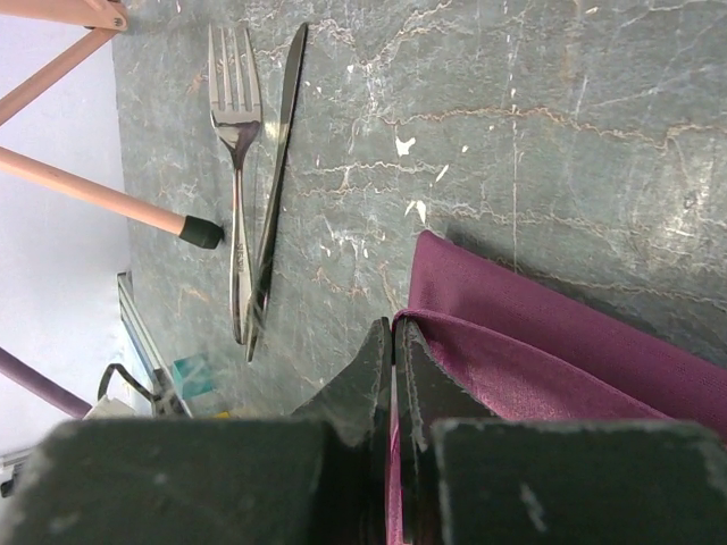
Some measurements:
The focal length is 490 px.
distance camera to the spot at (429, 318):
14.9 cm
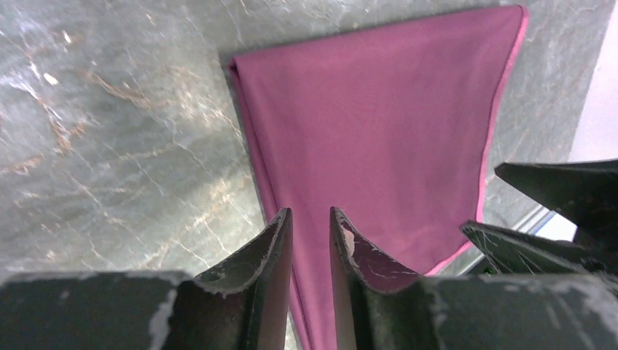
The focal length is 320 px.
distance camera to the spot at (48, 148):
11.8 cm
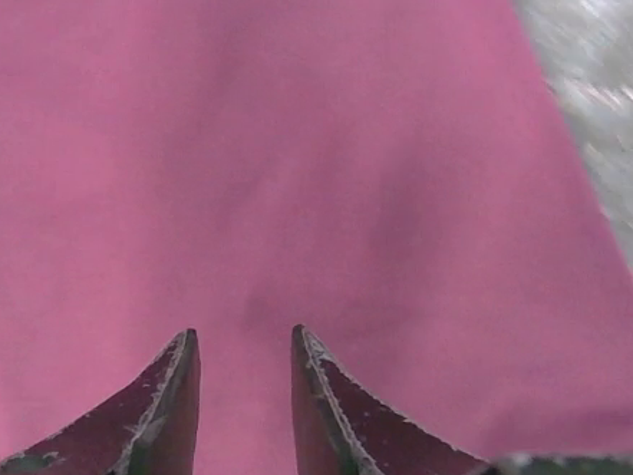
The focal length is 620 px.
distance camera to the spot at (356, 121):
17.2 cm
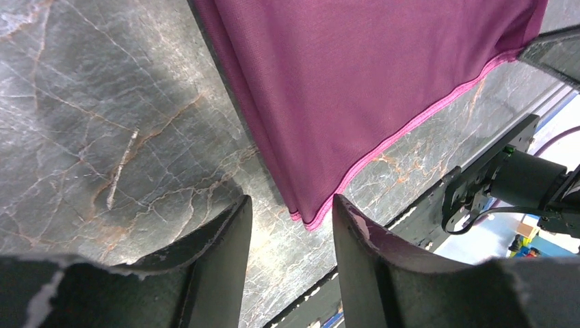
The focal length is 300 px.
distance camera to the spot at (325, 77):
14.9 cm
